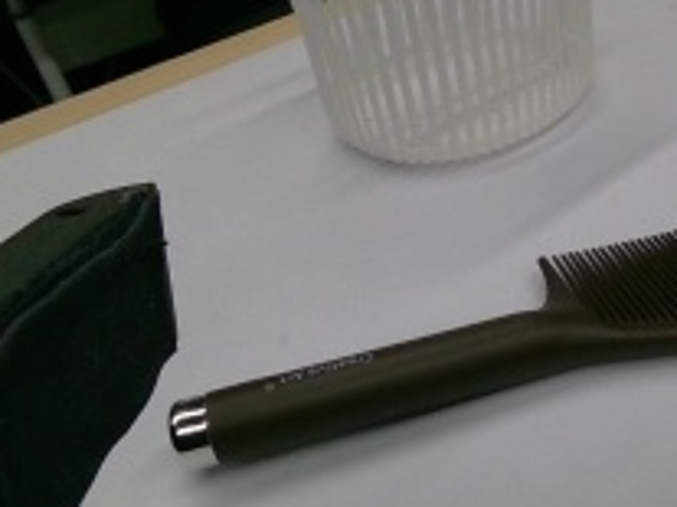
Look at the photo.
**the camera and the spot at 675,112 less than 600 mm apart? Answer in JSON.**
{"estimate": true}

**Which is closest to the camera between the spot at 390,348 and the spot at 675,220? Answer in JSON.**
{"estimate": "spot at 390,348"}

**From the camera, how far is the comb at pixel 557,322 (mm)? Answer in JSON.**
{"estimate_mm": 193}

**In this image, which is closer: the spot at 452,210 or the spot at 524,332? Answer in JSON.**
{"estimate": "spot at 524,332"}

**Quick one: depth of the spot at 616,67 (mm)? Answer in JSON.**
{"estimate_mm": 329}

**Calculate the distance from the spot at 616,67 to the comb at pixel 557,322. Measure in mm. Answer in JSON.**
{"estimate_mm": 191}

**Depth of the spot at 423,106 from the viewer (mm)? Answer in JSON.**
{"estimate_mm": 268}

